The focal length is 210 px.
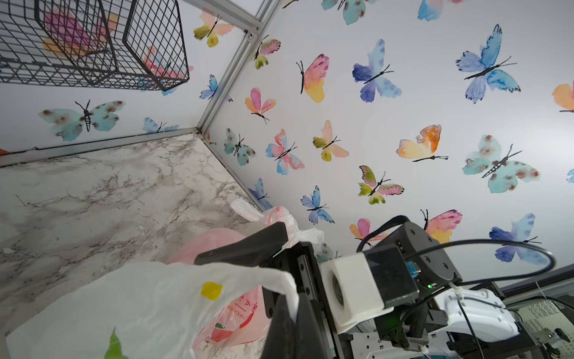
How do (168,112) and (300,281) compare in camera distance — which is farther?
(168,112)

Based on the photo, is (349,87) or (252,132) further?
(252,132)

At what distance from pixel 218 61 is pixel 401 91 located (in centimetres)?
54.2

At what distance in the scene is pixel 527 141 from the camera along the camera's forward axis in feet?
1.607

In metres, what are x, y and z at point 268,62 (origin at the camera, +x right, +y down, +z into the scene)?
(-0.061, -0.352, 0.683)

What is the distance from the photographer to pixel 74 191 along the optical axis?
16.96 inches

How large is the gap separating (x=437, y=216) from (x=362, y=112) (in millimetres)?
361

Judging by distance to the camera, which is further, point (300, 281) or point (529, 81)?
point (529, 81)

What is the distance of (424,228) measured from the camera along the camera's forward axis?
630 mm

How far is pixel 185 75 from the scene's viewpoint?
0.566 meters

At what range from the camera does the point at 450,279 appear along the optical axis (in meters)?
0.200

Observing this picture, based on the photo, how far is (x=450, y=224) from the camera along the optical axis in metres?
0.602

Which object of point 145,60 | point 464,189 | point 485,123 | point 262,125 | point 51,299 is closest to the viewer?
point 51,299

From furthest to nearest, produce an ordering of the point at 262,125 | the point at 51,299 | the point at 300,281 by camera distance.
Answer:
the point at 262,125
the point at 51,299
the point at 300,281

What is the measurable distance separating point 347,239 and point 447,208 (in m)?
0.313

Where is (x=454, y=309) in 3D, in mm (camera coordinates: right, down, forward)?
(224, 163, 274)

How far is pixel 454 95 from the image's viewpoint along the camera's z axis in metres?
0.522

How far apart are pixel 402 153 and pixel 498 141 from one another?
0.683 ft

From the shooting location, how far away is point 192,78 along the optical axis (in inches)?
24.60

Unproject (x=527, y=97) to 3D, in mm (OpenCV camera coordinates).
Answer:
(538, -173, 468)

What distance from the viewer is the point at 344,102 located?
0.626 meters

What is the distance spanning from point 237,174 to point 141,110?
0.377 meters

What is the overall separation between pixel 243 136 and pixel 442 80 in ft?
2.029
